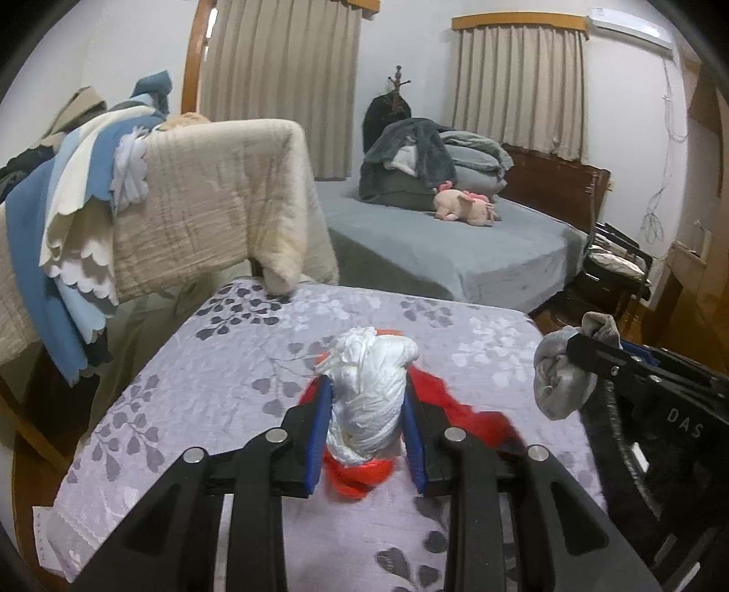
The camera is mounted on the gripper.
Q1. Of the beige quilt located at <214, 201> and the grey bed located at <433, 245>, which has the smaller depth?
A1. Going with the beige quilt.

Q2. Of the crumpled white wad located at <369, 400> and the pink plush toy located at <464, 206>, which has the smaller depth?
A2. Going with the crumpled white wad.

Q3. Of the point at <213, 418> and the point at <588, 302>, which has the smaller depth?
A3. Going with the point at <213, 418>.

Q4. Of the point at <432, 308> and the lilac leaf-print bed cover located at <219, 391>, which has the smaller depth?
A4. Going with the lilac leaf-print bed cover located at <219, 391>.

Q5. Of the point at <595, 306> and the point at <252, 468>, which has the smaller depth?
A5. Going with the point at <252, 468>.

